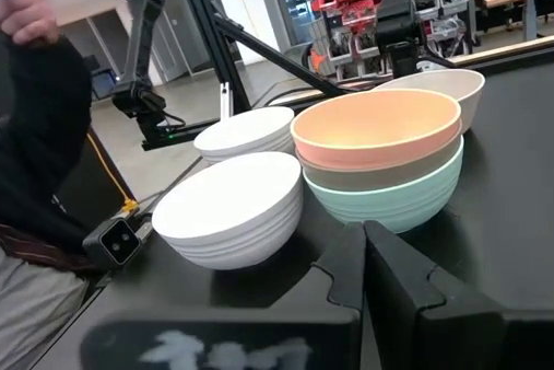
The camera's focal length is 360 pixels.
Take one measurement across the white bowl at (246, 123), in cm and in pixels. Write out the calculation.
Real size ≈ 14.4 cm
Edges: (197, 150), (293, 112)
Apparent size = sqrt((293 - 197)^2 + (150 - 112)^2) = 103 px
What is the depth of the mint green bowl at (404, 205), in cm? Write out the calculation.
Real size ≈ 11.1 cm
Edges: (324, 208), (457, 180)
Apparent size = sqrt((457 - 324)^2 + (208 - 180)^2) = 136 px
Depth = focal length * real size / apparent size = 360 * 11.1 / 136 = 29.4 cm
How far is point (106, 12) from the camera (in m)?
3.952
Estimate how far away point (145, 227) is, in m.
0.475
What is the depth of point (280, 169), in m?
0.390
